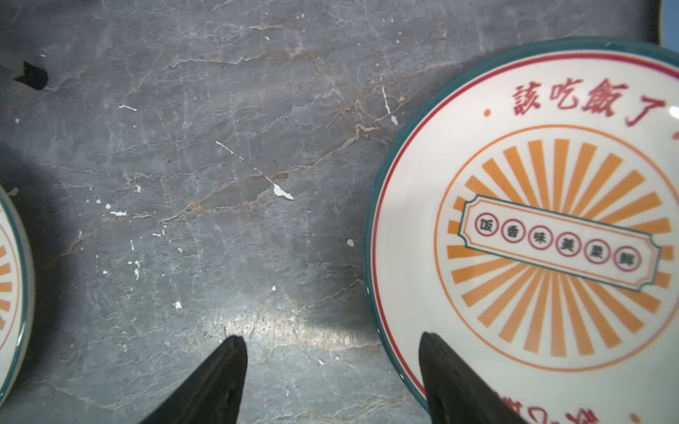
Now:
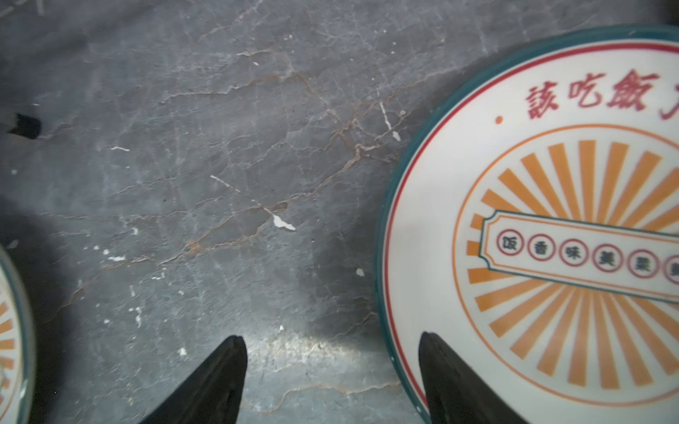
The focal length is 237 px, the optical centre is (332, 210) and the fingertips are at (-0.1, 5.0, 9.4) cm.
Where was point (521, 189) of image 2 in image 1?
[501, 178]
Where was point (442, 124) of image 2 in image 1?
[435, 112]
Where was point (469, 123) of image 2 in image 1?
[461, 113]
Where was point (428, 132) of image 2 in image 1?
[422, 118]
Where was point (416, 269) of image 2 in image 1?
[401, 241]
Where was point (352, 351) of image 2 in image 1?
[337, 313]
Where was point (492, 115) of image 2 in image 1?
[481, 108]
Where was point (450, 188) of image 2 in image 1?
[437, 171]
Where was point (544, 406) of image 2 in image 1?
[502, 370]
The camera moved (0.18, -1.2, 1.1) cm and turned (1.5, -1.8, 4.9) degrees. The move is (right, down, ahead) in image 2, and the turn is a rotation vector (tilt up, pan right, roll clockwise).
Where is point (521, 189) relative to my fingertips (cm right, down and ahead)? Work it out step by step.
In image 1: (501, 178)
Lens distortion: small
Corrected for the turn = (501, 178) rotated by (-1.5, 1.8, -4.9) degrees = (509, 169)
Parallax in y = 169 - 189 = -20 px
Pixels from centre = 169 - 210 = -41 px
Depth = (focal length · move down - pixels from centre · move ahead) / parallax = (237 · (-1.2) - (-41) · 1.1) / (-20) = (-284.4 - (-45.1)) / (-20) = -239.3 / (-20) = 12.0 cm
Right of the camera = (x - centre x) · depth / focal length = (521 - 332) · 12.0 / 237 = 9.6 cm
Down from the camera = (y - centre y) · depth / focal length = (189 - 210) · 12.0 / 237 = -1.1 cm
Offset = (right, down, depth) - fingertips = (9.6, -1.1, 12.0) - (-0.1, 5.0, 9.4) = (9.7, -6.1, 2.6) cm
Between the fingers? no
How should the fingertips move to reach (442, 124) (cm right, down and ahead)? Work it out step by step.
In image 1: (435, 112)
Lens distortion: small
Corrected for the turn = (435, 112) rotated by (-1.5, 1.8, -4.9) degrees = (434, 109)
Parallax in y = 109 - 124 = -15 px
Pixels from centre = 109 - 210 = -101 px
Depth = (focal length · move down - pixels from centre · move ahead) / parallax = (237 · (-1.2) - (-101) · 1.1) / (-15) = (-284.4 - (-111.1)) / (-15) = -173.3 / (-15) = 11.6 cm
Right of the camera ≈ 5.4 cm
Down from the camera ≈ -3.9 cm
Offset = (right, down, depth) - fingertips = (5.4, -3.9, 11.6) - (-0.1, 5.0, 9.4) = (5.5, -8.9, 2.2) cm
Between the fingers? no
